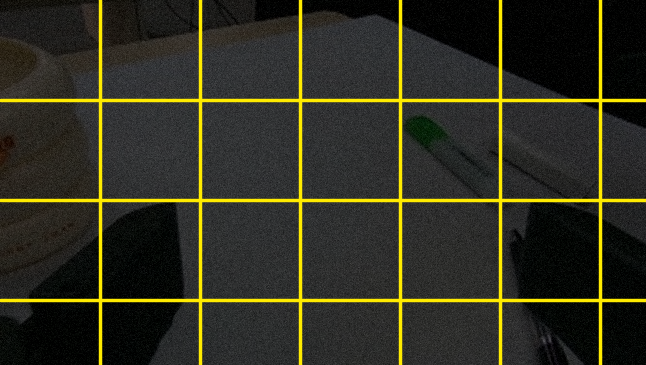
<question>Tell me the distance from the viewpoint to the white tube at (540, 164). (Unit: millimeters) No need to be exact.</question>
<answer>approx. 360 millimeters</answer>
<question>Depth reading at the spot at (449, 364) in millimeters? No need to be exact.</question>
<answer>approx. 221 millimeters</answer>
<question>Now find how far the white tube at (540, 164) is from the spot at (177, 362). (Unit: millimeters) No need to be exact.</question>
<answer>approx. 318 millimeters</answer>
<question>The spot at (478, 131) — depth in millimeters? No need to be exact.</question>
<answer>approx. 427 millimeters</answer>
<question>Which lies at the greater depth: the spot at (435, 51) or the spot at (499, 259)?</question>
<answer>the spot at (435, 51)</answer>
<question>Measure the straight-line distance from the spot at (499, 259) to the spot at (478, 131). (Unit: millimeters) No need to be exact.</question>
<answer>approx. 177 millimeters</answer>
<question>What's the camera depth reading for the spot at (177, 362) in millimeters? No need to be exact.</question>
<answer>approx. 200 millimeters</answer>
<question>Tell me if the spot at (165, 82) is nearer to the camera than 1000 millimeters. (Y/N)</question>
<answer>Y</answer>
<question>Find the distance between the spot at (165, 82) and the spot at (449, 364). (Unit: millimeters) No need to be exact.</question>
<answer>approx. 355 millimeters</answer>
